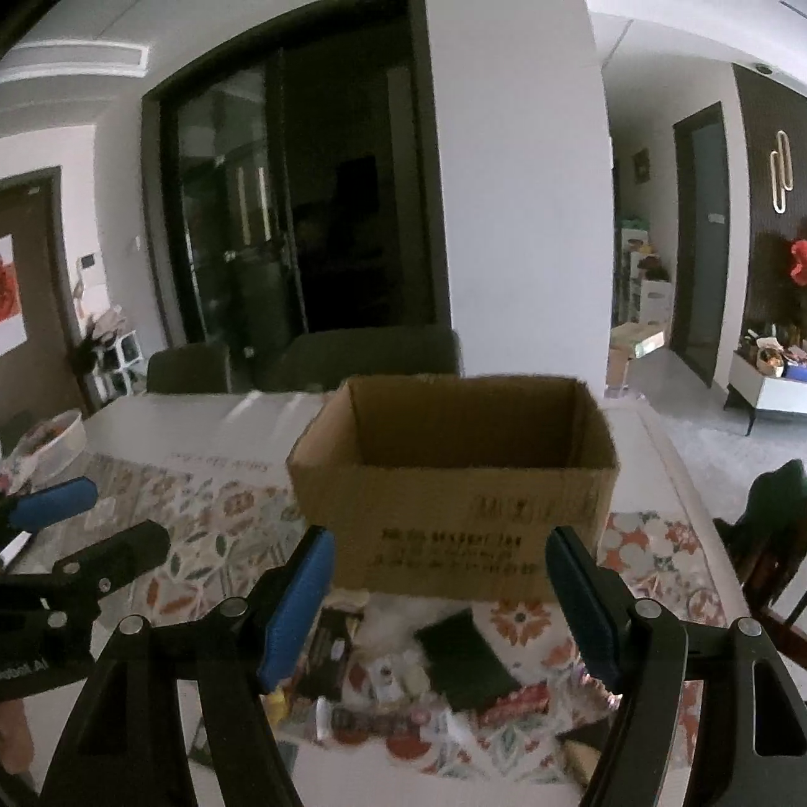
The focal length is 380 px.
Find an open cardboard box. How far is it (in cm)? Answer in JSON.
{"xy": [459, 490], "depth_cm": 24.2}
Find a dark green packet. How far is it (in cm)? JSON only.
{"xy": [466, 658], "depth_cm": 25.1}
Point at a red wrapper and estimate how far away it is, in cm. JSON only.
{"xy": [514, 701], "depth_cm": 21.3}
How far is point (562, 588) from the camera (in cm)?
9.9
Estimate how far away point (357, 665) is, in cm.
26.3
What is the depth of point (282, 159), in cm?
124.3
